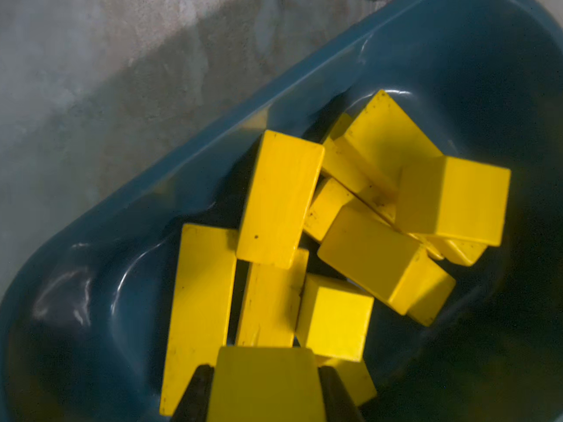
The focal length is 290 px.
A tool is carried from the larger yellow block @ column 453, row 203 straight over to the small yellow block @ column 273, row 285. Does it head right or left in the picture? left
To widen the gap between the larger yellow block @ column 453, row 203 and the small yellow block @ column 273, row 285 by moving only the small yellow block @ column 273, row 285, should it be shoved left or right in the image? left
